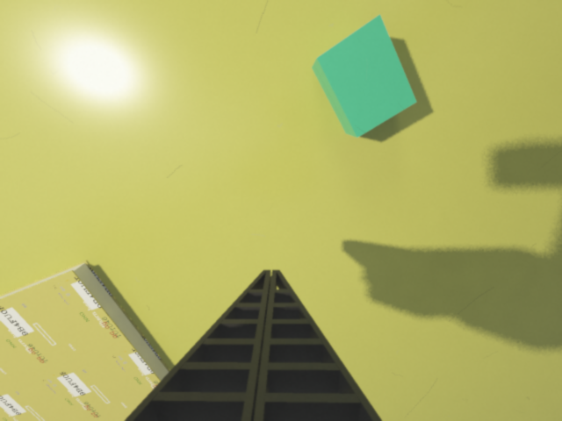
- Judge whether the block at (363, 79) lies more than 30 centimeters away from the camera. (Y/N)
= N.
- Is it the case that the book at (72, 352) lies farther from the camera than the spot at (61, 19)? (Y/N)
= Y.
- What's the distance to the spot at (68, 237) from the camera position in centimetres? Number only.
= 20.3
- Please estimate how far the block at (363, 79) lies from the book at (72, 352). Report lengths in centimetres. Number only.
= 30.4
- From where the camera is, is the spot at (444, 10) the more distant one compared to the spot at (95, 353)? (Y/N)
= N.
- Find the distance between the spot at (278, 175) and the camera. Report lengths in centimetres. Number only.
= 18.3
